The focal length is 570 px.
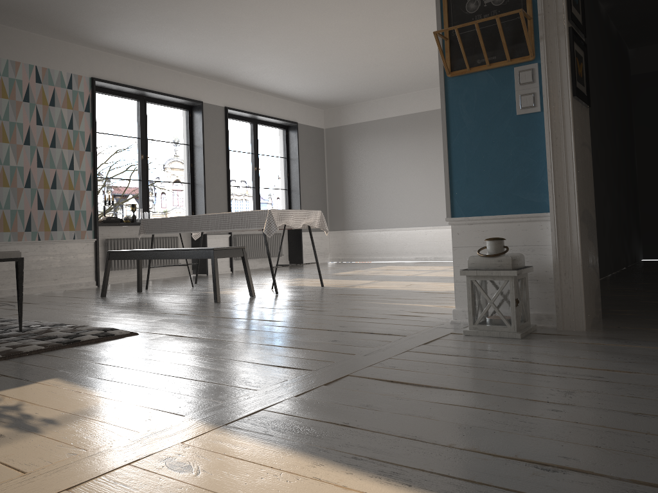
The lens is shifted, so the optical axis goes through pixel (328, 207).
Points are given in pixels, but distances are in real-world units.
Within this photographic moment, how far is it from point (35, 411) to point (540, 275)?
2.36m

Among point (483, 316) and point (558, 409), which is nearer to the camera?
point (558, 409)

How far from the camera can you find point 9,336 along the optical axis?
3245 mm

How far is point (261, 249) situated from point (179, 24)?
172 inches

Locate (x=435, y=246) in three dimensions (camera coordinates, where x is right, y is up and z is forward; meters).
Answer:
(1.84, -0.66, 9.80)

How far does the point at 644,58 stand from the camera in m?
8.00

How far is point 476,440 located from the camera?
1.42 metres

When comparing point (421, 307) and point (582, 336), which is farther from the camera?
point (421, 307)

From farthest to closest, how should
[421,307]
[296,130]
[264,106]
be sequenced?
[296,130] → [264,106] → [421,307]

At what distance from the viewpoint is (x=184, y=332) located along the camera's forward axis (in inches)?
129

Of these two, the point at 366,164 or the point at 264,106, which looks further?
the point at 366,164

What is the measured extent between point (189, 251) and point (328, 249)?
6.21 meters

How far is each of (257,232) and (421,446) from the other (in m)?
8.62

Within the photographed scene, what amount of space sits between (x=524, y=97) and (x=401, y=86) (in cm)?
681

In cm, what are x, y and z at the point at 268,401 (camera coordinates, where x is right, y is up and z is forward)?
(-19, -62, 182)

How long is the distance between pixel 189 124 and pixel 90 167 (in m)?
1.96

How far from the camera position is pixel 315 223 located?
228 inches

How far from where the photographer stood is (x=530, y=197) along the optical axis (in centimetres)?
300

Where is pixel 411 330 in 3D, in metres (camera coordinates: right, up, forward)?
(0.44, -0.65, 3.01)

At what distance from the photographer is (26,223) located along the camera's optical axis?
6382 millimetres

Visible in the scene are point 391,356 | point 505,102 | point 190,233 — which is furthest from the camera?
point 190,233

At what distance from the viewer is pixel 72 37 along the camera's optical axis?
6766 mm

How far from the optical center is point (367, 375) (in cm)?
211
